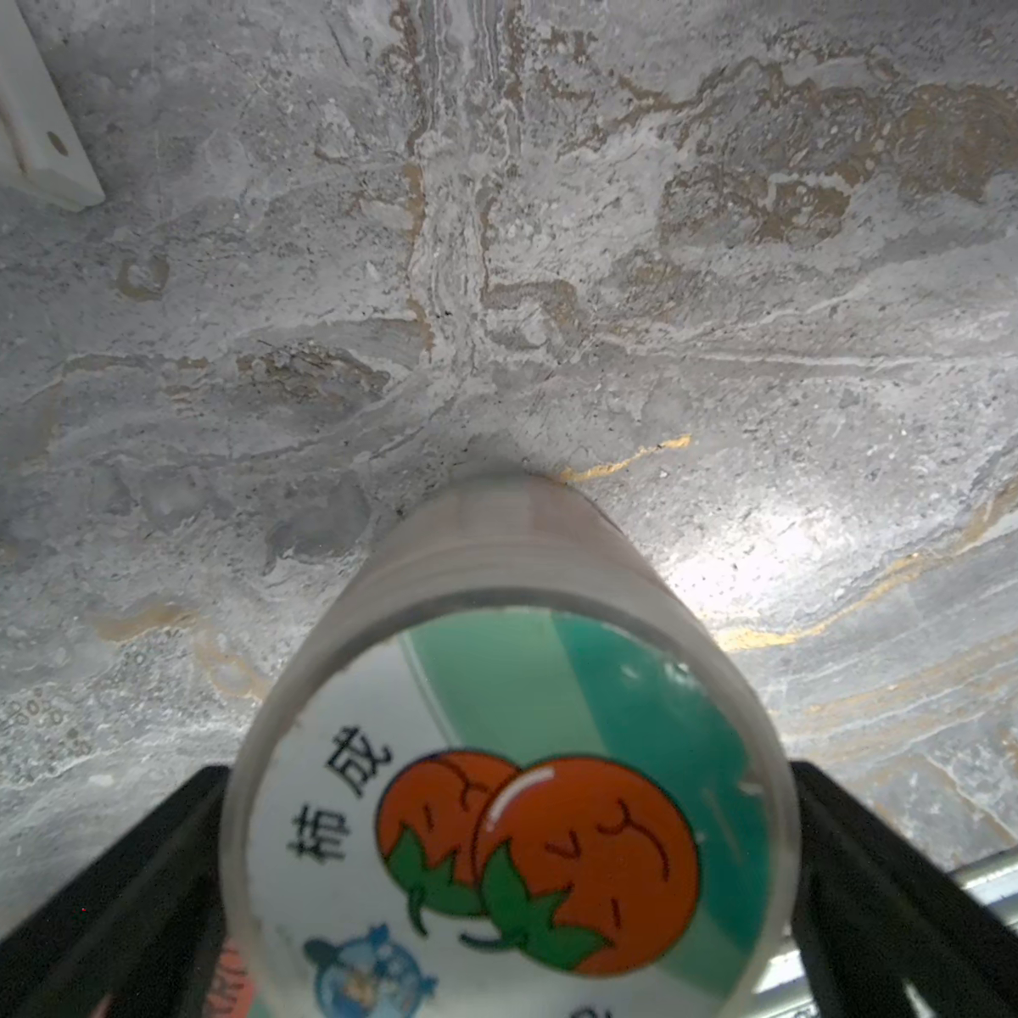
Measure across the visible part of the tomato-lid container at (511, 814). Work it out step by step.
Actual span ≈ 7.8 cm
Edges: (243, 747), (780, 747)
Span in pixels = 780 - 243 = 537 px
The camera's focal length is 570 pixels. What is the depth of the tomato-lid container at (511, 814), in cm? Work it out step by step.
Distance from the camera = focal length × actual span / span in pixels = 570 × 7.8 / 537 = 8.3 cm
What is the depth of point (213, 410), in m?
0.158
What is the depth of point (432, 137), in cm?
14.9
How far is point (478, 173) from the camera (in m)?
0.150
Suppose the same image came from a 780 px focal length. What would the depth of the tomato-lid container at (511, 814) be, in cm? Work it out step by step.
Distance from the camera = focal length × actual span / span in pixels = 780 × 7.8 / 537 = 11.3 cm
